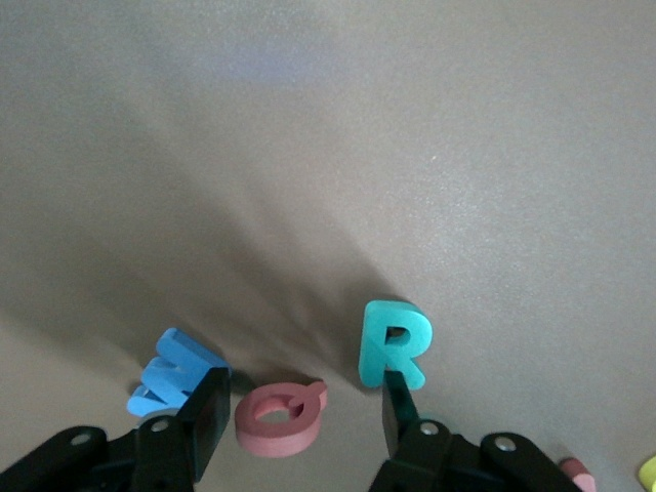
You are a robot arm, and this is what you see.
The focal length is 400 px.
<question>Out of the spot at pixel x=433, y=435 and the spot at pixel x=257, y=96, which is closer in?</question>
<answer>the spot at pixel x=433, y=435</answer>
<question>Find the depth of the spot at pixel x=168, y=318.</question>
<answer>approximately 6.0 in</answer>
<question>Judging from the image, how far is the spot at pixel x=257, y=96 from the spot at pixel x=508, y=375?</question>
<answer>approximately 5.7 in</answer>
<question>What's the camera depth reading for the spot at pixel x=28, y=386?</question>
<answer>approximately 6.3 in</answer>
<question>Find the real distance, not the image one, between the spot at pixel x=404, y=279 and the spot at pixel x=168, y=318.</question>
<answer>approximately 3.6 in</answer>
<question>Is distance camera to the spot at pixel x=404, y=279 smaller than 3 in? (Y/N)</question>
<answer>N</answer>
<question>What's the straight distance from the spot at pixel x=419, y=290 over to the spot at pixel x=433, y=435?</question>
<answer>approximately 2.2 in</answer>
